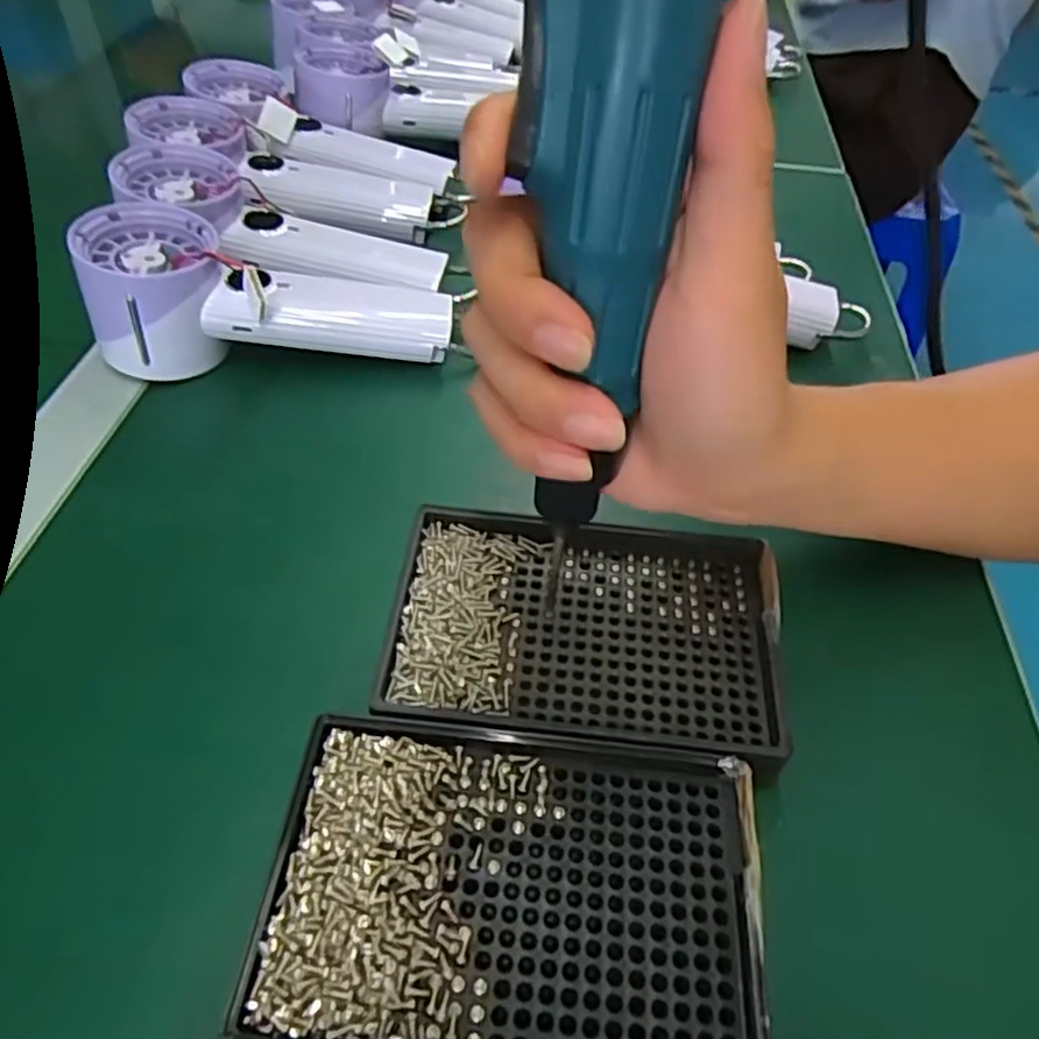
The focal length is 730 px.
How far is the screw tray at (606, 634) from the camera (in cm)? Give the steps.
Edge pixels: (393, 607), (776, 661)
Physical span ≈ 14.2 cm
Span in the image = sqrt((776 - 393)^2 + (661 - 607)^2) = 387 px
Distance from the camera = focal length * physical span / span in the image = 730 * 14.2 / 387 = 26.8 cm
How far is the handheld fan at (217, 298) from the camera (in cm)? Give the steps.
Edge pixels: (66, 235), (455, 349)
Physical span ≈ 20.8 cm
Span in the image = sqrt((455 - 66)^2 + (349 - 235)^2) = 405 px
Distance from the camera = focal length * physical span / span in the image = 730 * 20.8 / 405 = 37.5 cm
